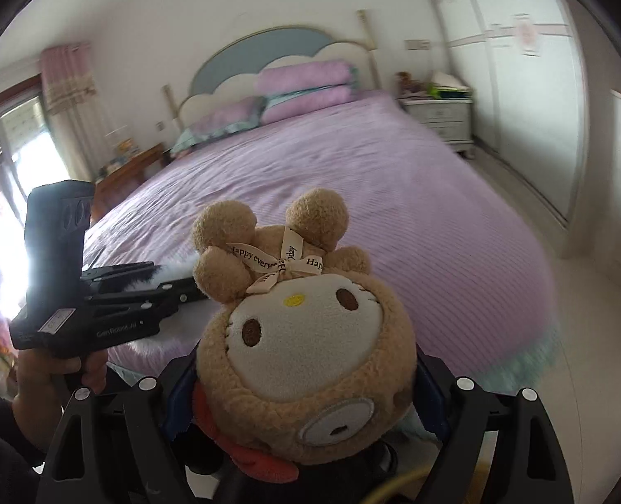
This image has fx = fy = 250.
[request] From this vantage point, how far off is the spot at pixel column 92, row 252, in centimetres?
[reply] 56.8 centimetres.
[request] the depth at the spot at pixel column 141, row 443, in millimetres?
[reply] 40 millimetres.
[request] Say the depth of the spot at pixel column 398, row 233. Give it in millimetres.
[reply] 215 millimetres.
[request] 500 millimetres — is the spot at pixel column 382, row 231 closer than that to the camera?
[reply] Yes.
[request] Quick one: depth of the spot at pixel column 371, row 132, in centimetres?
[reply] 55.6 centimetres.
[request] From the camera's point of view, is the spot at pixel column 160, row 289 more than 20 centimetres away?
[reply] No.
